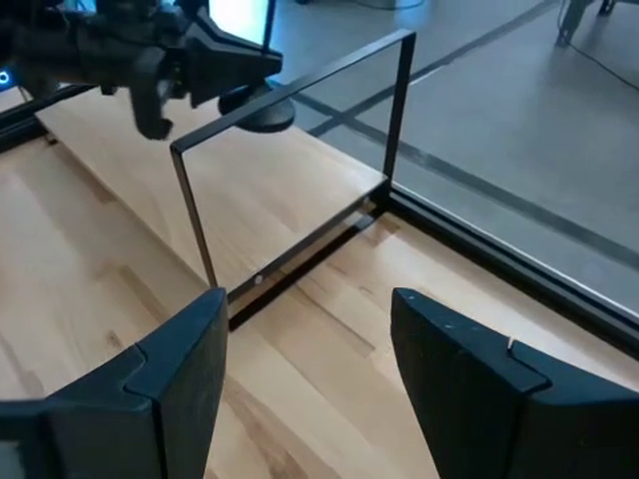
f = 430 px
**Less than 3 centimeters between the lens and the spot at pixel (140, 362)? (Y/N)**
N

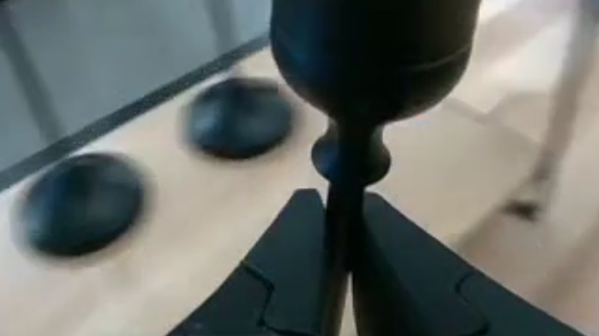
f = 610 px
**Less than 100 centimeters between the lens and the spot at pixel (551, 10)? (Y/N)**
Y

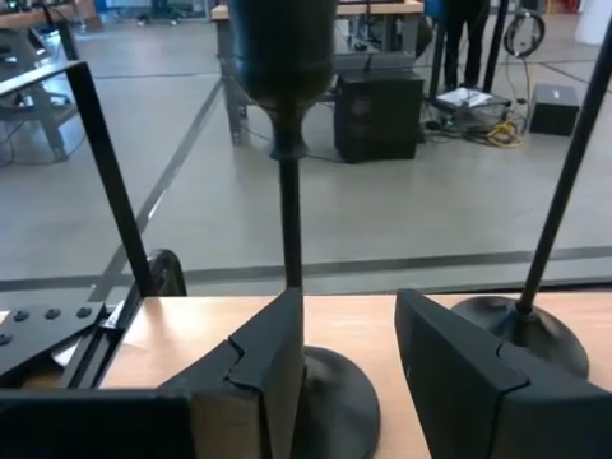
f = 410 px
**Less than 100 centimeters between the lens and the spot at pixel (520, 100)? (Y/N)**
N

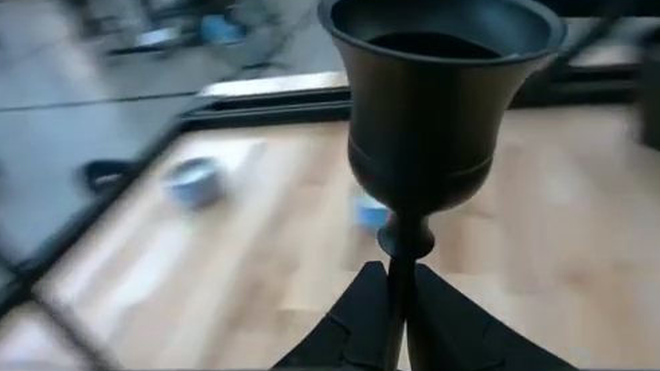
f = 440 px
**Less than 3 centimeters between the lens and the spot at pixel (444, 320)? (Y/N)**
N

